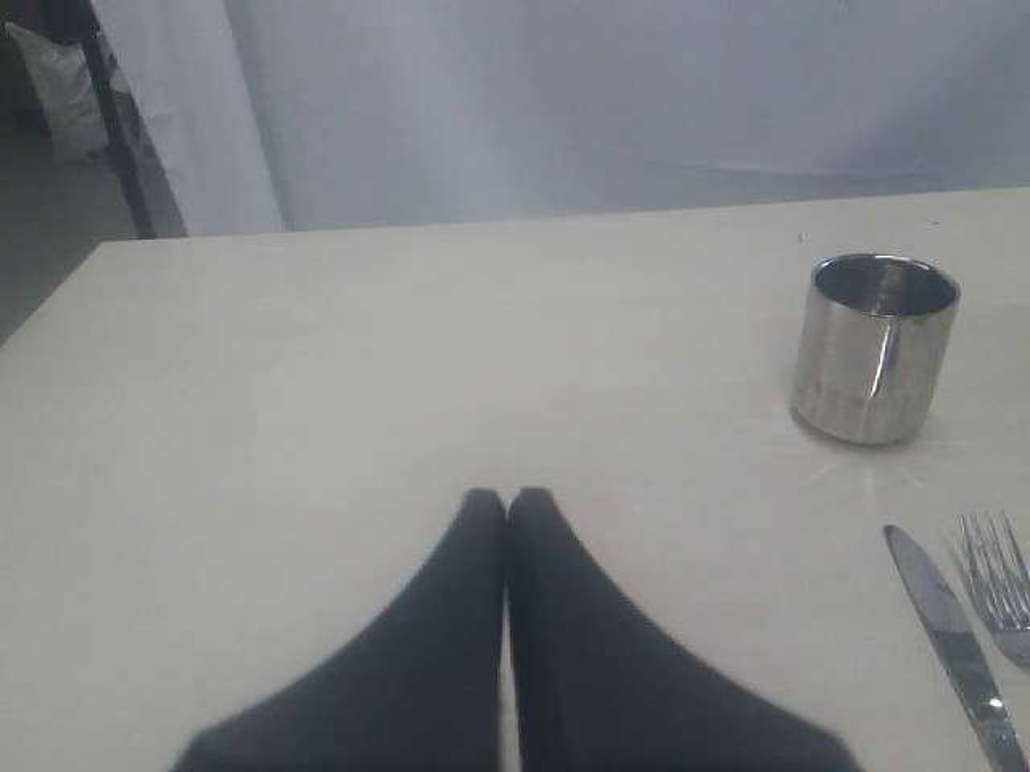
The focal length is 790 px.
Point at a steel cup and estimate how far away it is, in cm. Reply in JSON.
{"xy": [874, 346], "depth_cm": 37.6}
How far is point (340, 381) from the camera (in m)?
0.493
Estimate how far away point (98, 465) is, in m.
0.440
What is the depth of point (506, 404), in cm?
46.1
